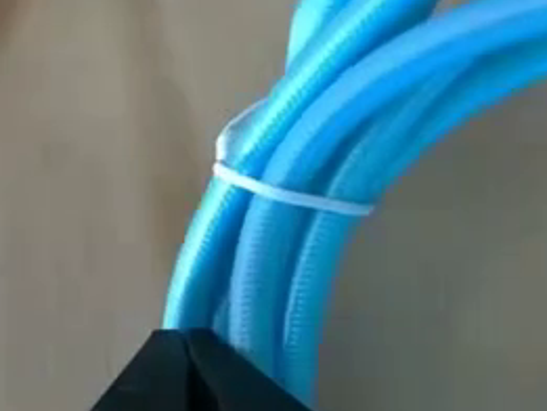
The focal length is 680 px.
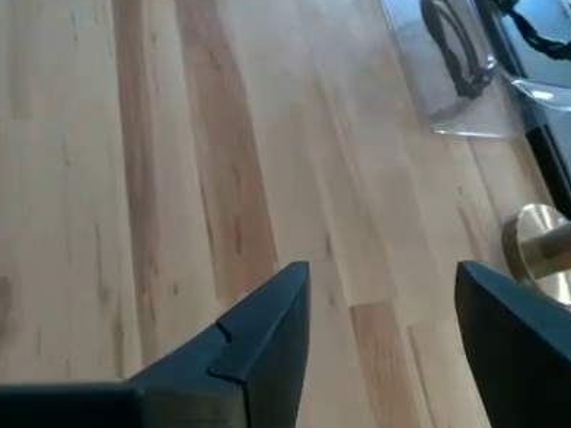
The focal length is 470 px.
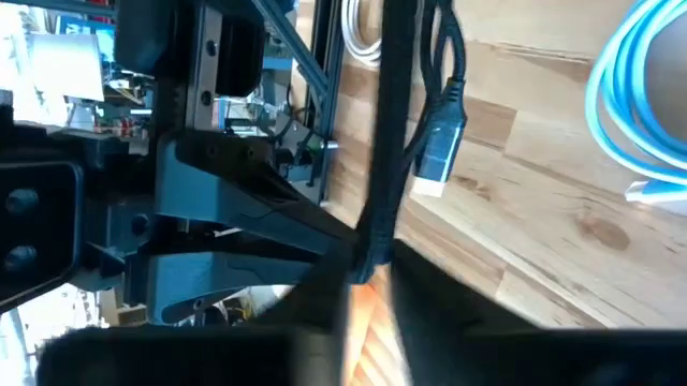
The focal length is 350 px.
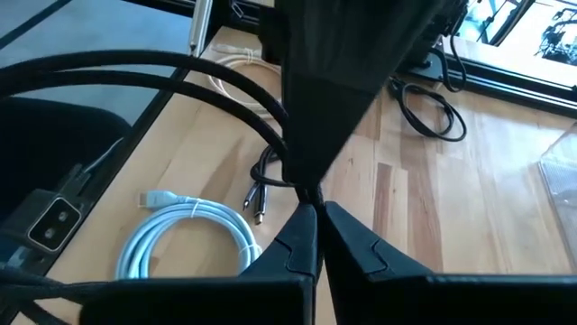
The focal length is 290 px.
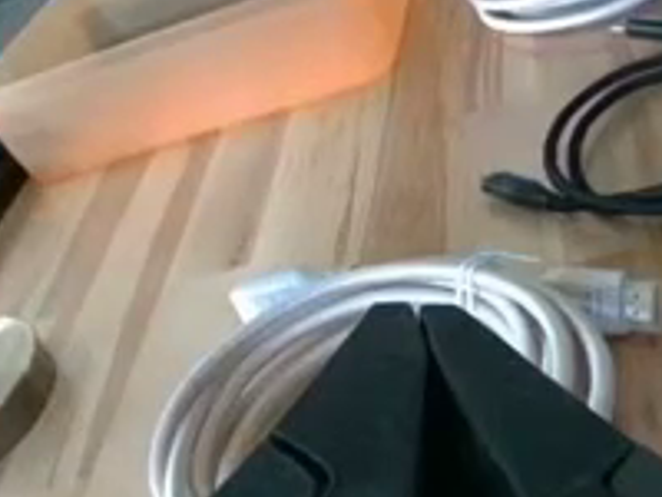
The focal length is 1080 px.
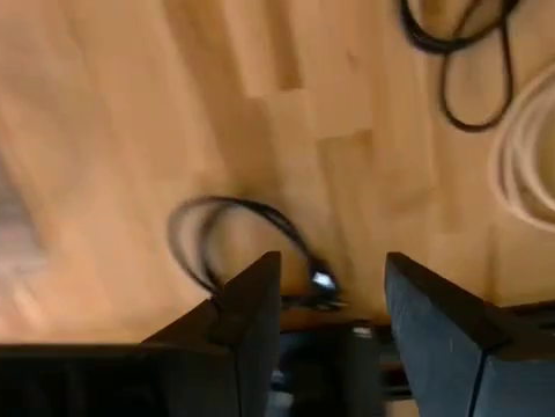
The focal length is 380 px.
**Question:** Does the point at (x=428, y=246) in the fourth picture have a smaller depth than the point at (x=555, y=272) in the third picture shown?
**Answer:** no

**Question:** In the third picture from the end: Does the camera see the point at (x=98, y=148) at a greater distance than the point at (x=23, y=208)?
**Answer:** yes

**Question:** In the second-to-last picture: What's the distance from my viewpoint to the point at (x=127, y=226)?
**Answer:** about 55.7 centimetres

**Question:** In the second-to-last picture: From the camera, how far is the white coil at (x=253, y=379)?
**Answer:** about 37.9 centimetres

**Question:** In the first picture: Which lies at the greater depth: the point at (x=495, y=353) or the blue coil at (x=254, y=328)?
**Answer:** the point at (x=495, y=353)

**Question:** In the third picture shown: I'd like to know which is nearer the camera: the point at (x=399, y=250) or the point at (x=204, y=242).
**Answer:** the point at (x=399, y=250)

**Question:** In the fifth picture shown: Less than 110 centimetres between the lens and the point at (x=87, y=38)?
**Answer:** yes

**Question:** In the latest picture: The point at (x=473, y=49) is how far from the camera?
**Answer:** about 25.7 centimetres

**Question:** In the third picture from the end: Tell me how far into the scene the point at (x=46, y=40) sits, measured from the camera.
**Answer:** about 162.3 centimetres

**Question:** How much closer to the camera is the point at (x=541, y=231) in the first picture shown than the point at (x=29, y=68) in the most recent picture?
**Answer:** 16.5 centimetres

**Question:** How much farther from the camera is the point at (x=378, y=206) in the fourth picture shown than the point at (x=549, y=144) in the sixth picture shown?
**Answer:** 10.3 centimetres

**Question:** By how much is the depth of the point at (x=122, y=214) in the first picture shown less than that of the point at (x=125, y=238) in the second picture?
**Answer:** 17.0 centimetres

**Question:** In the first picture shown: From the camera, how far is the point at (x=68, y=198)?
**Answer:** about 11.4 centimetres

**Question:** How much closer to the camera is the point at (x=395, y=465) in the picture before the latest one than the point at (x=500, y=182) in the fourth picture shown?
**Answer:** 35.4 centimetres

